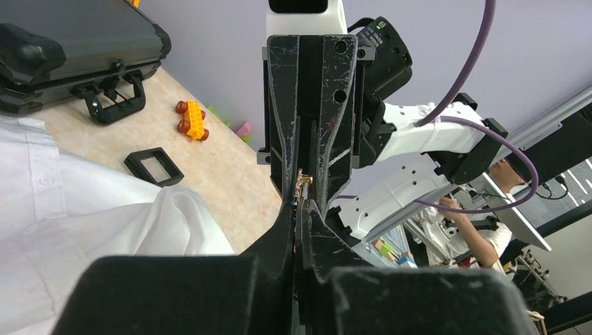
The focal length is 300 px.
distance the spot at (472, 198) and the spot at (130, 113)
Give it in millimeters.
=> 1029 mm
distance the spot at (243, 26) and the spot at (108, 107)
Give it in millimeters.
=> 396 mm
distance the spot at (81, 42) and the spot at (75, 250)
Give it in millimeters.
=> 329 mm
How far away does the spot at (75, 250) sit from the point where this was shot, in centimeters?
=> 22.2 cm
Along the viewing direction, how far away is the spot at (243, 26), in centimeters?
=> 75.0 cm
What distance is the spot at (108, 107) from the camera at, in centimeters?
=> 49.9 cm
